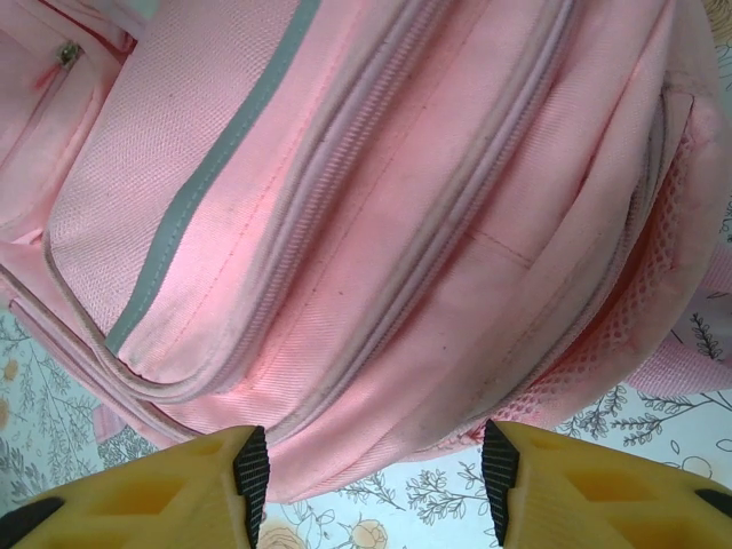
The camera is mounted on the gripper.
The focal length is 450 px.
The surface at (x=467, y=452) appears at a camera distance of 20 cm.
The surface at (x=367, y=352) is at a depth of 14 cm.
From where the picture was taken, the surface at (x=12, y=327) is about 41 cm away.
By my estimate, the surface at (x=700, y=372) is 17 cm from the camera.
